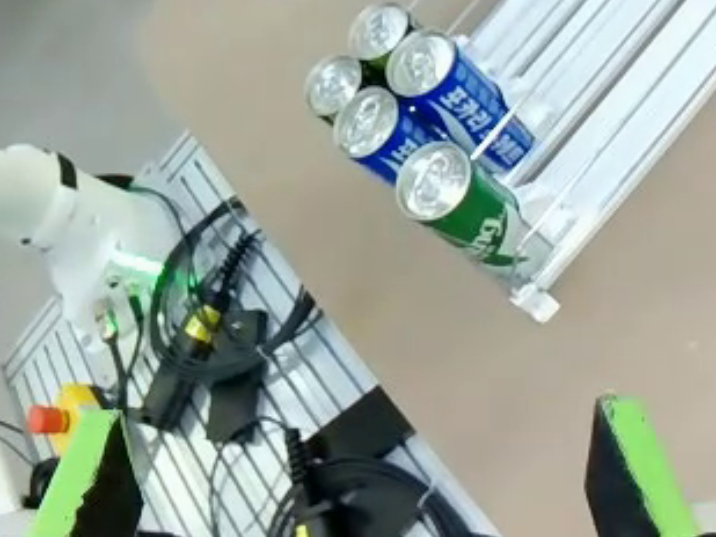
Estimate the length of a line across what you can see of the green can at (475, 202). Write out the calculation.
Actual size ≈ 4.6 cm
Edges: (451, 242), (491, 179)
Size in pixels = √((491 − 451)² + (242 − 179)²) = 75 px
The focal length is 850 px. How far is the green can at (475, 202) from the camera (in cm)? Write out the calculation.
Distance from the camera = focal length × actual size / size in pixels = 850 × 4.6 / 75 = 52.1 cm
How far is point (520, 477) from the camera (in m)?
0.545
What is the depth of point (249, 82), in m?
0.886
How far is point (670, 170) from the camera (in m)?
0.576
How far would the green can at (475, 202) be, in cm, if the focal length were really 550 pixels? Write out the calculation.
Distance from the camera = focal length × actual size / size in pixels = 550 × 4.6 / 75 = 33.7 cm
